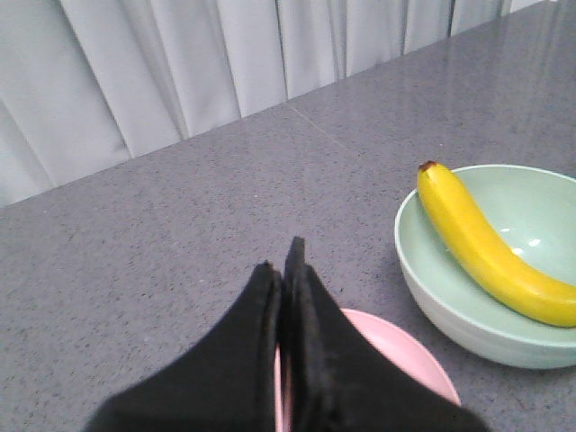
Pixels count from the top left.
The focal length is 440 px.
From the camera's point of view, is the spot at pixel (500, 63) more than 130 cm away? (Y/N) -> N
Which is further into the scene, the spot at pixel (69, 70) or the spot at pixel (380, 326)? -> the spot at pixel (69, 70)
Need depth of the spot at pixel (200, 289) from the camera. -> 47.8 cm
